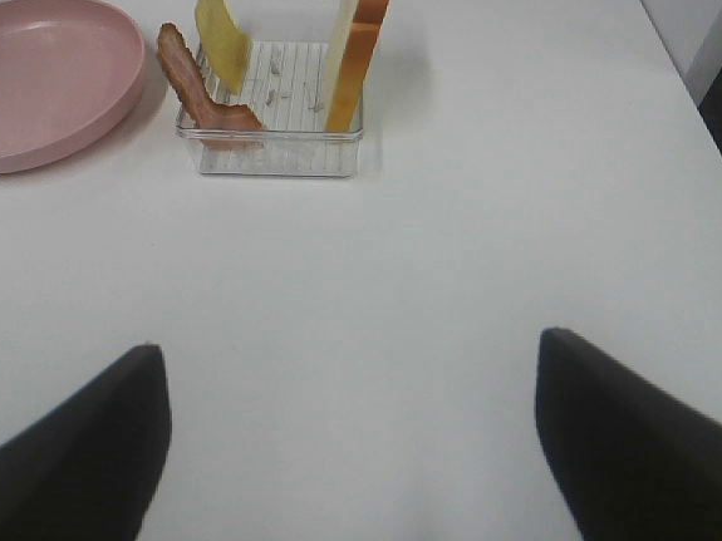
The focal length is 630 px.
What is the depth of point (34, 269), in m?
0.42
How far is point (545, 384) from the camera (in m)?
0.12
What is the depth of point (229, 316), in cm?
39.7
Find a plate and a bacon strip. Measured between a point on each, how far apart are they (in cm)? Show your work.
Plate: at (43, 73), depth ≈ 54.3 cm
Bacon strip: at (210, 114), depth ≈ 45.5 cm
Offset in the image plane ≈ 16.8 cm
Depth offset = 54.3 − 45.5 = 8.8 cm
Straight-line distance = √(offset in the image plane² + depth offset²) = √(16.8² + 8.8²) = 19.0 cm
